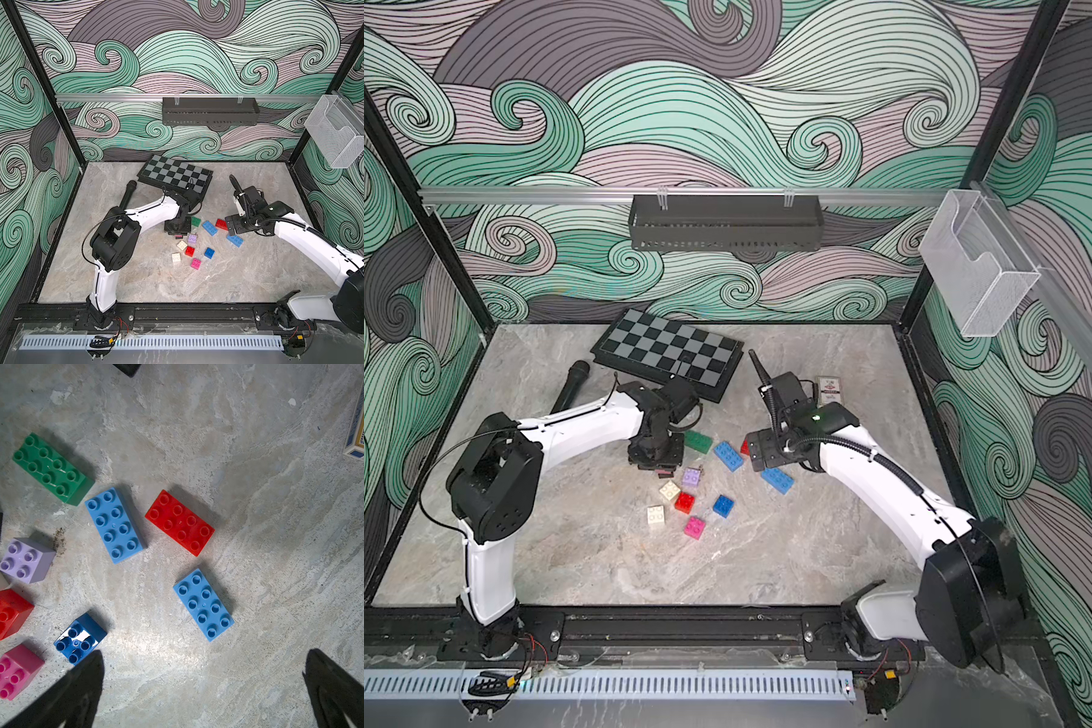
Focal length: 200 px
The dark blue brick at pixel column 79, row 641 lies to the gripper's left.
The axial distance from the jaws to the dark blue brick at pixel column 79, row 641 is 73 millimetres.
